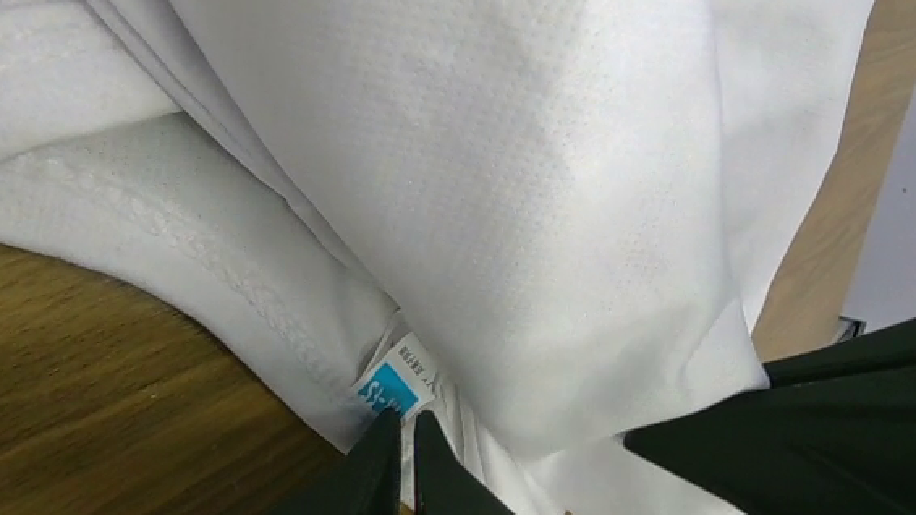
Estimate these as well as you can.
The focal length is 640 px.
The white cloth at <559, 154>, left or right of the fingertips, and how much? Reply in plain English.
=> Lining my fingers up with the white cloth at <559, 154> takes a sideways move of 0.02 m to the right.
